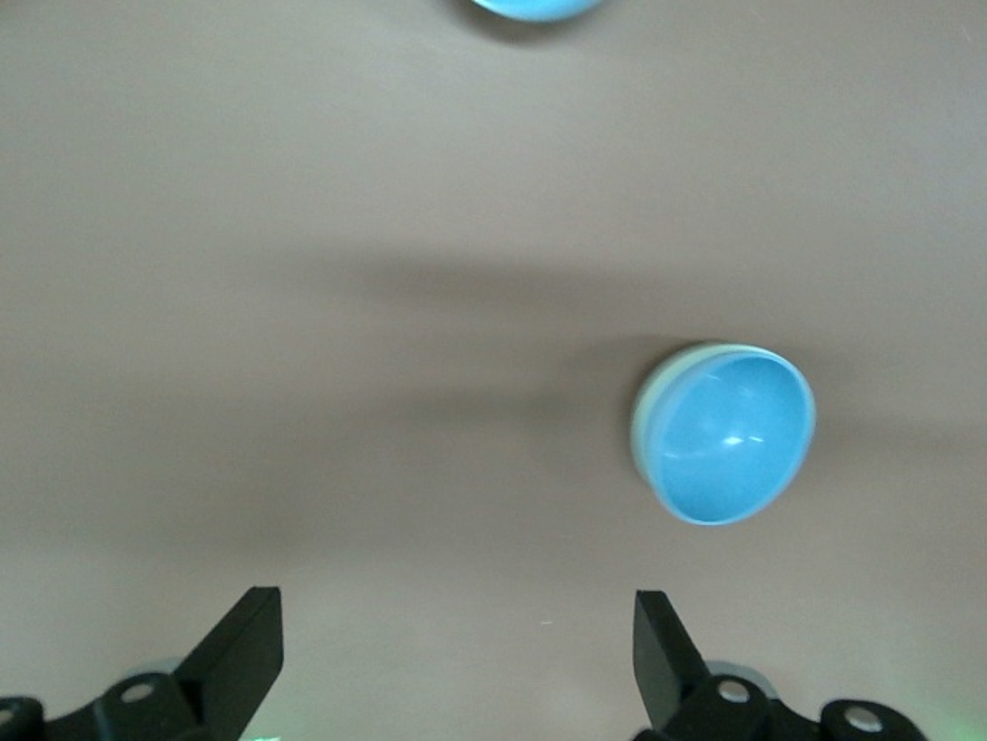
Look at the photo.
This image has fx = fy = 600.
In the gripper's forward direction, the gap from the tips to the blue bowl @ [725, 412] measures 327 mm.
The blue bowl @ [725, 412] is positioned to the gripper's right.
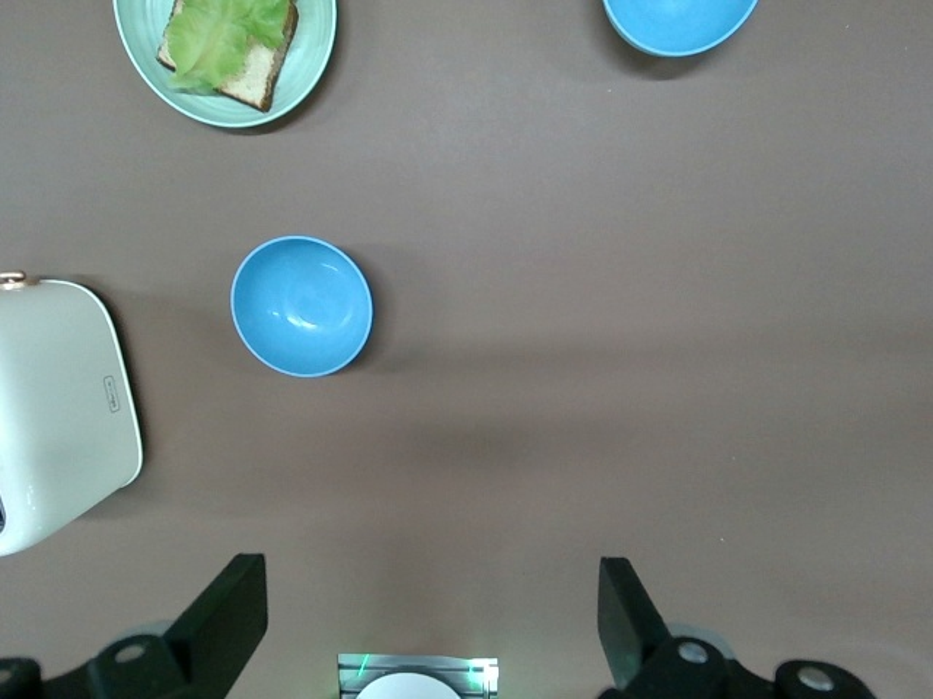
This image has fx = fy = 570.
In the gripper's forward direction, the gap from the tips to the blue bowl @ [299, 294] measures 410 mm.
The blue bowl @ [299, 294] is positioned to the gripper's left.
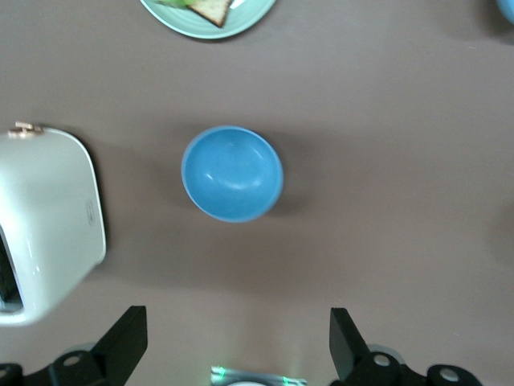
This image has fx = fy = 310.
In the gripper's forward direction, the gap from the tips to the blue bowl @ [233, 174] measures 304 mm.
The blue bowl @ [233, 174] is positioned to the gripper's left.
